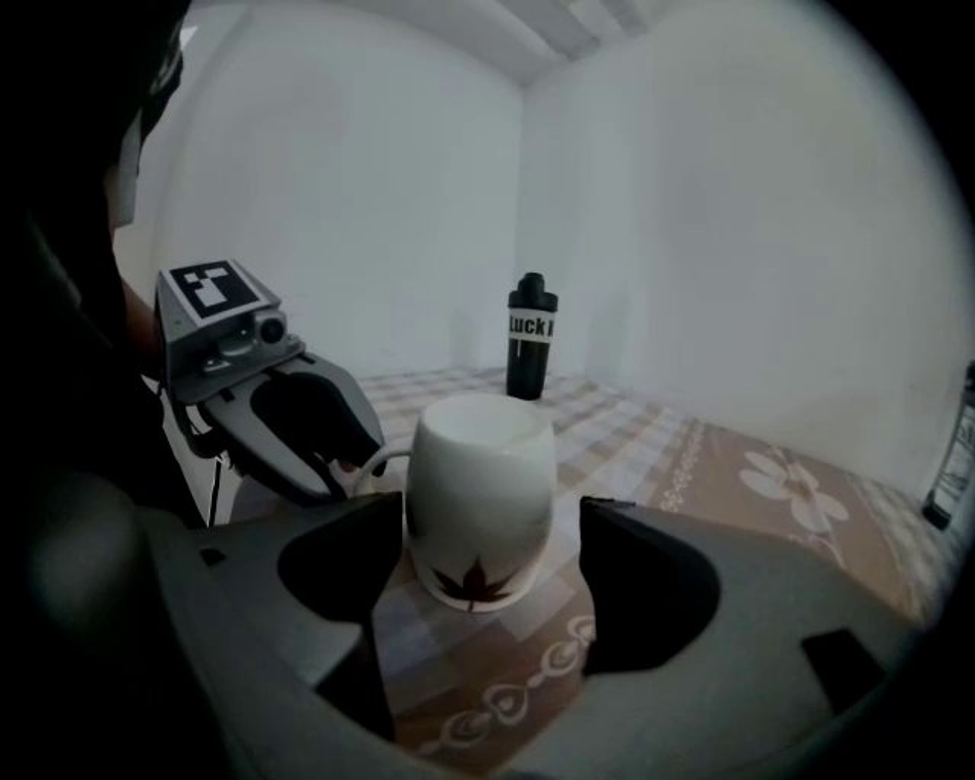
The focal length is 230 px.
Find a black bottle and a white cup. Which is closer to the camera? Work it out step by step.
Black bottle: pixel (533, 306), depth: about 36.1 cm
White cup: pixel (482, 453), depth: about 7.9 cm
Comparison: 7.9 < 36.1
Closer to the camera: white cup
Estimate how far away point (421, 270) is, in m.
0.53
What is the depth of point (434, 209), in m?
0.50
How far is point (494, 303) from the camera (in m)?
0.70
